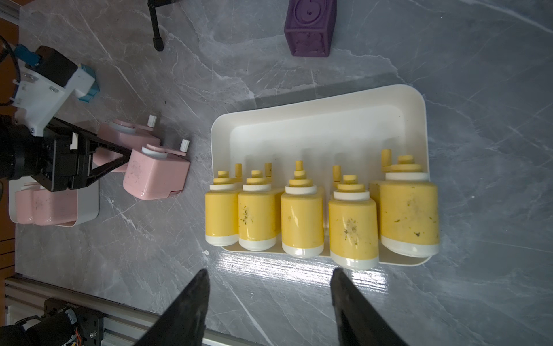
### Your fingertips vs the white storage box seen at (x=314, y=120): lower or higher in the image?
lower

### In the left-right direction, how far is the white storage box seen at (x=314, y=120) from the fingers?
right: 6.2 cm

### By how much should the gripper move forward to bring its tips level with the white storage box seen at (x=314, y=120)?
21.9 cm

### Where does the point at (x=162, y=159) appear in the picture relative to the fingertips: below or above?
above

